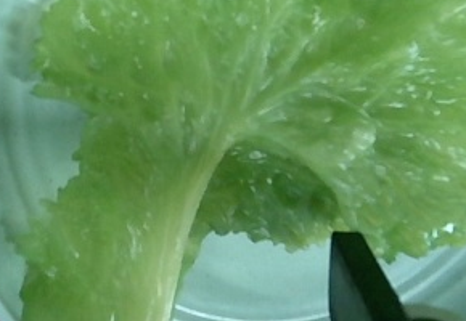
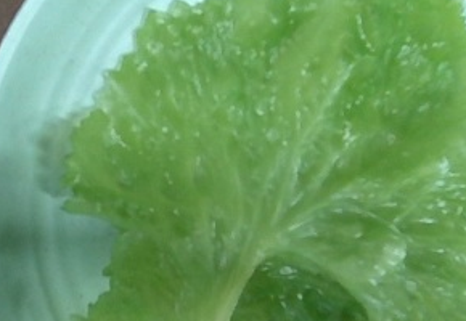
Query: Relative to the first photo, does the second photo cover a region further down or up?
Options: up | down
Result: up
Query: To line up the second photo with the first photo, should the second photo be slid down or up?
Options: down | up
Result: up
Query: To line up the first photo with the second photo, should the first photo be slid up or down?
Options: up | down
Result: down
